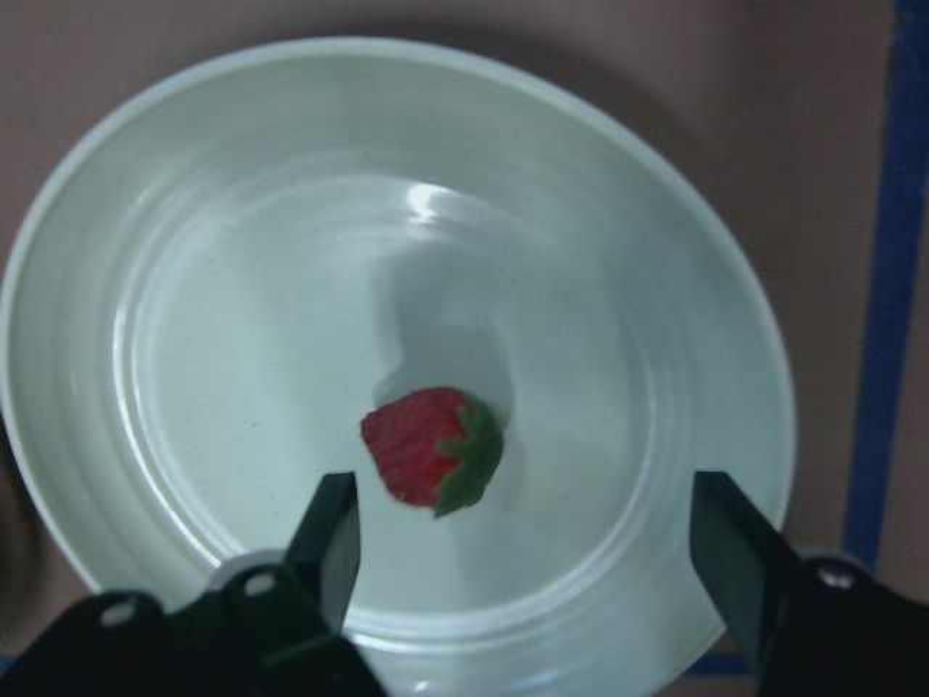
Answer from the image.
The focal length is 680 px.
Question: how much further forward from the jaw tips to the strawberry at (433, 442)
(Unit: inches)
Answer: The strawberry at (433, 442): 0.7 in.

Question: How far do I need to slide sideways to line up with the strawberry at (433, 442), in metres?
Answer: Estimate: 0.023 m to the left.

